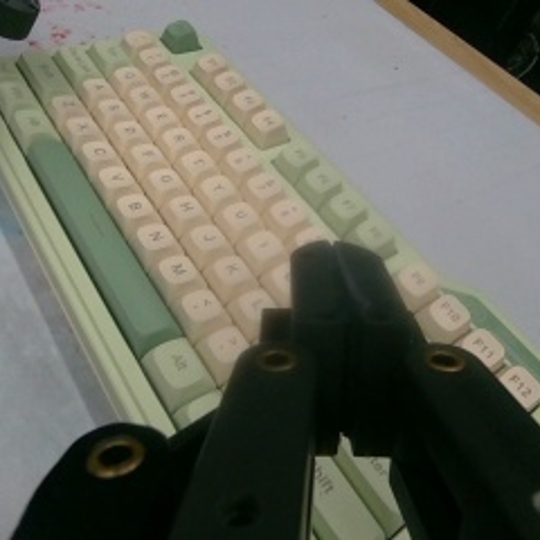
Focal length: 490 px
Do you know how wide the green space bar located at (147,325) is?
16 mm.
